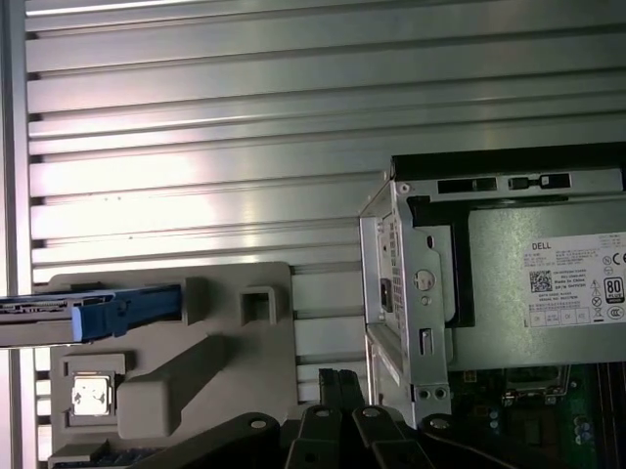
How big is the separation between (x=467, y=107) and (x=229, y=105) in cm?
21.6

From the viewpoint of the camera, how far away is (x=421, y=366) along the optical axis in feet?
0.548

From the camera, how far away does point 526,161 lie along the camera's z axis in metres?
0.174

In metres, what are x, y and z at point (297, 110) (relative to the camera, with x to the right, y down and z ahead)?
(-0.014, -0.118, 0.352)

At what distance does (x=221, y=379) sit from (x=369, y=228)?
0.184m

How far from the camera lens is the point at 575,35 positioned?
0.349 m

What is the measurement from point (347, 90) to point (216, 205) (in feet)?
0.521

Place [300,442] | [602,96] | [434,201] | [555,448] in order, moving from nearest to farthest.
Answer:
[300,442]
[434,201]
[555,448]
[602,96]

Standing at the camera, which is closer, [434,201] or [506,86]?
[434,201]

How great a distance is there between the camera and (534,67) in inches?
13.73

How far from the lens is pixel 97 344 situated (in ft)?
1.099

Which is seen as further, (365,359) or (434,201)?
(365,359)

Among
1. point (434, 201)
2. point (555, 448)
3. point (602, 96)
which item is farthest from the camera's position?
point (602, 96)

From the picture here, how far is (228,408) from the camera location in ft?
1.094

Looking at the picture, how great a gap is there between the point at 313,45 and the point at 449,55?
0.125 m

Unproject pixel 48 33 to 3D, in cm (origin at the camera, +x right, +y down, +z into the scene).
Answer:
(-25.1, -19.6, 36.3)

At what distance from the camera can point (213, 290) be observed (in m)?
0.340

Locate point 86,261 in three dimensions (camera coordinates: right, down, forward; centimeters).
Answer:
(-20.6, 2.0, 34.9)

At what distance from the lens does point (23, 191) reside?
0.355 metres

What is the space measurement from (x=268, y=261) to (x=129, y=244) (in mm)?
128

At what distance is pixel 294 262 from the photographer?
345 mm

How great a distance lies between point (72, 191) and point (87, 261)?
2.60 inches

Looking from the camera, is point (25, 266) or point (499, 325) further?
point (25, 266)
